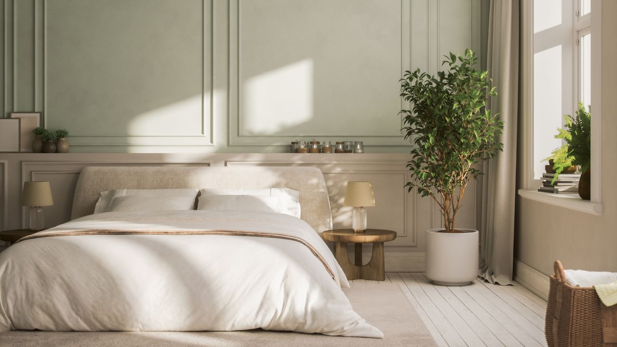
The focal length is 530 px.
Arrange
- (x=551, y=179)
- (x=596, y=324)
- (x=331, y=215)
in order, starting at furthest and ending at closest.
(x=331, y=215) > (x=551, y=179) > (x=596, y=324)

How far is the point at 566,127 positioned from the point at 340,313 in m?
2.79

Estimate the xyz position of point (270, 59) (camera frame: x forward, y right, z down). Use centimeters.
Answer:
(509, -36, -110)

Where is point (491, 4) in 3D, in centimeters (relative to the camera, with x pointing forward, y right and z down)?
(485, 168, -155)

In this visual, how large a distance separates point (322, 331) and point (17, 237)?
10.0 ft

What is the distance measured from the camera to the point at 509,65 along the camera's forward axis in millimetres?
4430

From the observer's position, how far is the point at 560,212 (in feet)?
12.1

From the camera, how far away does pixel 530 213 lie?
431 centimetres

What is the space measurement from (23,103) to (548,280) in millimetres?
4859

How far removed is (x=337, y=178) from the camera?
16.4 feet

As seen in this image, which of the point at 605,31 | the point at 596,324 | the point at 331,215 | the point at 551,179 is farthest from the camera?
the point at 331,215

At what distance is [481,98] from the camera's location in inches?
185

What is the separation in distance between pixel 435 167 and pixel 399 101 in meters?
0.96

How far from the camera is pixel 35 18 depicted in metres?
5.04

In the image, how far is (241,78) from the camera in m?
5.09

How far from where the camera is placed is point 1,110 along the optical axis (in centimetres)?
506

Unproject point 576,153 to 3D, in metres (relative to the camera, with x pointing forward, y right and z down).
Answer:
(3.42, 1.73, -0.13)

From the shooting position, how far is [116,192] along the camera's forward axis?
4.71 meters

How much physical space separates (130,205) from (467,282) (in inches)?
113

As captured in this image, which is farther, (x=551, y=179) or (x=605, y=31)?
(x=551, y=179)

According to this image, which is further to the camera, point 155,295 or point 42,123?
point 42,123

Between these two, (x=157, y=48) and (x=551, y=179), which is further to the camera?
(x=157, y=48)

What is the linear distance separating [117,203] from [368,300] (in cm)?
224
